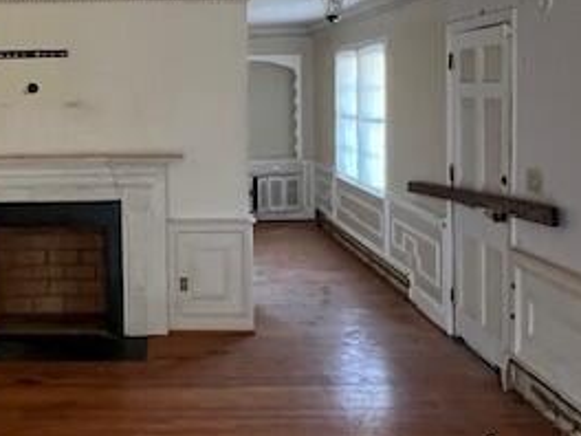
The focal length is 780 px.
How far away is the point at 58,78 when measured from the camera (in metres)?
5.01

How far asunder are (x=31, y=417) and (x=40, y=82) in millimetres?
2234

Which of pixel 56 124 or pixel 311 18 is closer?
pixel 56 124

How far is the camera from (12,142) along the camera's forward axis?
5024 mm

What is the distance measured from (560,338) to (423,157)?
6.82 ft

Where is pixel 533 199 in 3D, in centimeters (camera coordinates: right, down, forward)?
(119, -11, 424)

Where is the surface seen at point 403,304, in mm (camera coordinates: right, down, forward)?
(800, 621, 6174)

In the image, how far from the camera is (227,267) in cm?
538

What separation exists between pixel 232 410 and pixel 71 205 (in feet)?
5.96

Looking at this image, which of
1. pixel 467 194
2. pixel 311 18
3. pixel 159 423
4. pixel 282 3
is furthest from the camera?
pixel 311 18

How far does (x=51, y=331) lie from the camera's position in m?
5.23

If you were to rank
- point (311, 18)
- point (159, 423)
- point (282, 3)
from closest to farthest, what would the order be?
point (159, 423)
point (282, 3)
point (311, 18)

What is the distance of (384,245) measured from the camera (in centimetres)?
695

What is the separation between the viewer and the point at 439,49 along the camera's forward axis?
17.9 feet

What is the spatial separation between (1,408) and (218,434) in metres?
1.15

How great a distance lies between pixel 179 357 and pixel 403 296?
218cm

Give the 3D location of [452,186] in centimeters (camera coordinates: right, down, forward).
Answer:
(100, -22, 527)

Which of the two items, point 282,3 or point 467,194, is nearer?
point 467,194

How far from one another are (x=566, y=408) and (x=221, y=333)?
2179 millimetres

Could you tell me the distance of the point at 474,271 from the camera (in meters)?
5.07

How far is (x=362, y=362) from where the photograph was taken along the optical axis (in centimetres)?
488

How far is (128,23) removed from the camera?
502 centimetres

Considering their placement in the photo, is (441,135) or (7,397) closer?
(7,397)
